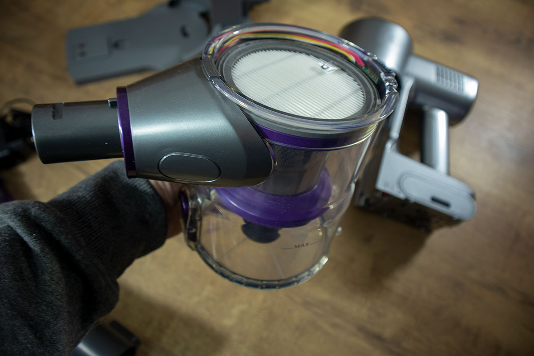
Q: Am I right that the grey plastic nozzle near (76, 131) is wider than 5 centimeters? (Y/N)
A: N.
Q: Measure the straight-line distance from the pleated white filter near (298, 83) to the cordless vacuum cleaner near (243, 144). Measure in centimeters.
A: 6.4 centimeters.
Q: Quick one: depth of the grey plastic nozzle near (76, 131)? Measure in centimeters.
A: 35.9 centimeters.
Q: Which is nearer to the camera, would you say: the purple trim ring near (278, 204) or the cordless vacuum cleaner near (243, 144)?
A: The cordless vacuum cleaner.
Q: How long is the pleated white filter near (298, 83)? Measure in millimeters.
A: 95 millimeters.
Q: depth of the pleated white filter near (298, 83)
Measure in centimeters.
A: 38.5 centimeters.
